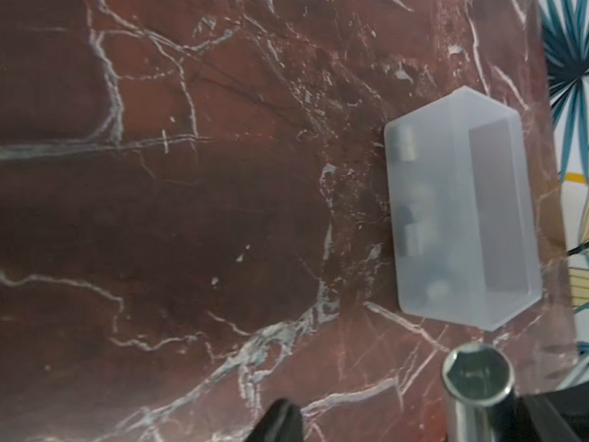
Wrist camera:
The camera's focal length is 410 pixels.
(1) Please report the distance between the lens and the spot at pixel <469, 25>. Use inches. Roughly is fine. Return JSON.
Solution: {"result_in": 16}
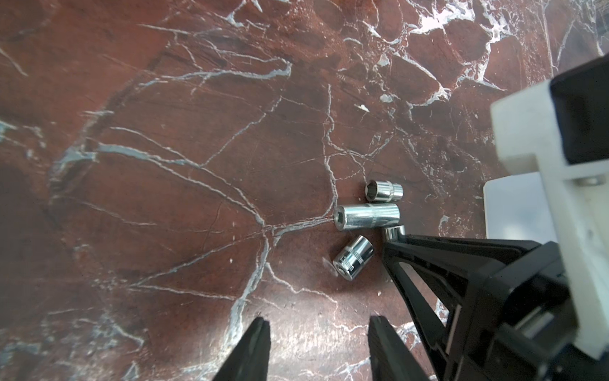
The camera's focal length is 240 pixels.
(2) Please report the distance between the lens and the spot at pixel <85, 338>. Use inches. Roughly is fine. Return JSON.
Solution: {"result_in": 5}
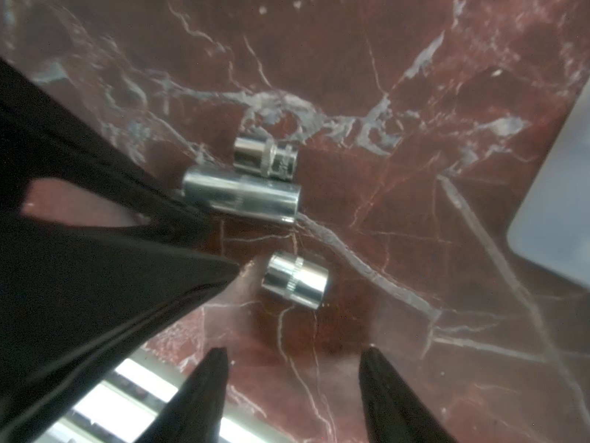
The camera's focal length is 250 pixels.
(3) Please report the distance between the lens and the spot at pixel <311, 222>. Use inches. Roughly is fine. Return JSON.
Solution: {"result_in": 5}
